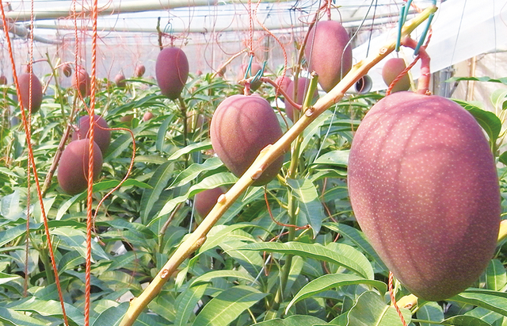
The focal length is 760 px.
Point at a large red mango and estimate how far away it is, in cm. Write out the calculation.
Pixel: (425, 192)
Edges: (400, 92), (451, 295)
Apparent size = √((451 − 400)² + (295 − 92)²) = 209 px
Physical size ≈ 13.8 cm
Distance = focal length × physical size / apparent size = 760 × 13.8 / 209 = 50.2 cm
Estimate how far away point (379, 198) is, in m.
0.51
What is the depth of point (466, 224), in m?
0.49
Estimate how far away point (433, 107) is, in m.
0.51
